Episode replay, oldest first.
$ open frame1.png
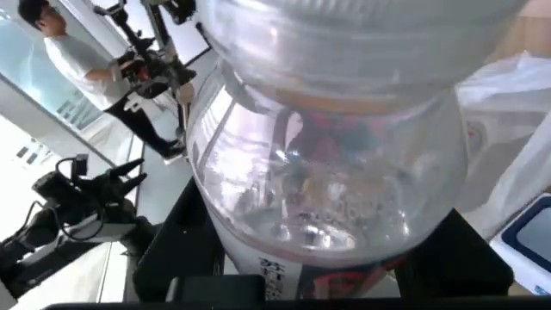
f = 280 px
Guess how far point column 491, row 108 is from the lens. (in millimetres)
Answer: 434
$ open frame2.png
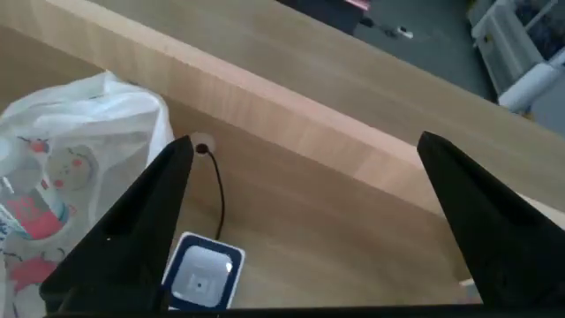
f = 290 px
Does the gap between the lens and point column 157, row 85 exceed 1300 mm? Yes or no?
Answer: No.
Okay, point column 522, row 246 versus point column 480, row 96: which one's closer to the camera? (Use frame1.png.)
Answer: point column 522, row 246
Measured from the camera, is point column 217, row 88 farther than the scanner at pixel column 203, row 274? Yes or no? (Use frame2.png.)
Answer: Yes.
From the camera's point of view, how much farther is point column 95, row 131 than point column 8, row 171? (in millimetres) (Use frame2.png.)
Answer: 79
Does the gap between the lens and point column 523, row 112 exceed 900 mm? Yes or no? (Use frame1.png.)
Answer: No.
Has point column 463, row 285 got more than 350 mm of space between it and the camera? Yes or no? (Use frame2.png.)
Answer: Yes.
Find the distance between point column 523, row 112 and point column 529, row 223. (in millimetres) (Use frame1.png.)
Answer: 165
